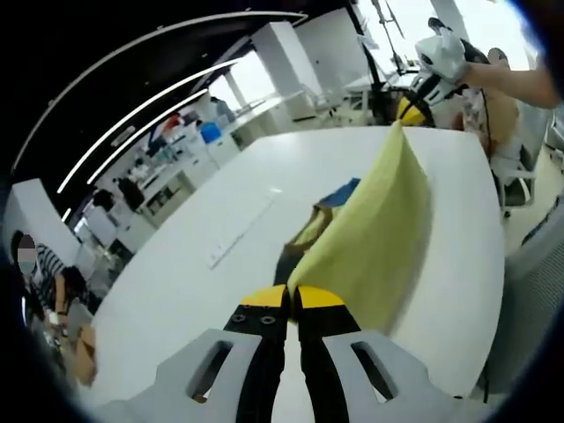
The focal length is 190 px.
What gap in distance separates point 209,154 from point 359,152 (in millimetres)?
2067

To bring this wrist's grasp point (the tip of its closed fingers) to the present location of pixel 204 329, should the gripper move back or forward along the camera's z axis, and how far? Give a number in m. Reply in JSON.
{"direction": "forward", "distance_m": 0.163}

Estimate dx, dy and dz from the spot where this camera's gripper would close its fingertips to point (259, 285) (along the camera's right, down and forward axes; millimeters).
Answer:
(-55, 97, 207)

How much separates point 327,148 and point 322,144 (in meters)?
0.058

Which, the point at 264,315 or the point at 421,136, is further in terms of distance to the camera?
the point at 421,136

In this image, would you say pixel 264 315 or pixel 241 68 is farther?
pixel 241 68

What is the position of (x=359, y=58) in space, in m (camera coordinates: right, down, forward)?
(1.475, -3.165, 2.791)

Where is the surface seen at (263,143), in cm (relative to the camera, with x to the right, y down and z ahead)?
(-14.8, -36.8, 100.5)

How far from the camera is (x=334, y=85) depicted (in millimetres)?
3633

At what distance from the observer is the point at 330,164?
547 millimetres

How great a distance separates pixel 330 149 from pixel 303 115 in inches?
114.45

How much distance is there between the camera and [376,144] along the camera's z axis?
0.532m

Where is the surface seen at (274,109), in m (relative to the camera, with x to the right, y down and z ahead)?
(-0.252, -1.598, 2.723)

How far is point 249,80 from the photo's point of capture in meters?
4.410

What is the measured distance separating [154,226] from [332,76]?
4.515m

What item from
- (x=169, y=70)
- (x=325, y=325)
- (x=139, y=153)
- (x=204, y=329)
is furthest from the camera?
(x=139, y=153)

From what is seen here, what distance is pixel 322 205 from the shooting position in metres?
0.417

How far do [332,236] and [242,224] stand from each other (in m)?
0.391

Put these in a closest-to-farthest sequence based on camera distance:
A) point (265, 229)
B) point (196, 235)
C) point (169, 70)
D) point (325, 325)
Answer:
point (325, 325), point (265, 229), point (196, 235), point (169, 70)

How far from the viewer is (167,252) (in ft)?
1.848

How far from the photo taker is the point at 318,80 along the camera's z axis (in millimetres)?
3659

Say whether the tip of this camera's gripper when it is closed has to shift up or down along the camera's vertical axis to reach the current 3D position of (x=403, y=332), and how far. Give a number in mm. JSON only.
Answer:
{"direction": "down", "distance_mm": 117}

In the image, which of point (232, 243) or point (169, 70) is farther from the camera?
point (169, 70)

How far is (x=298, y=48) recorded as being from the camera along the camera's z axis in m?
2.991

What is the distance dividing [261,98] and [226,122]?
2.293 m

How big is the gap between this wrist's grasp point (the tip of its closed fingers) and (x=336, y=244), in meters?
0.048

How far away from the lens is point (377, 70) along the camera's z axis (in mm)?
603
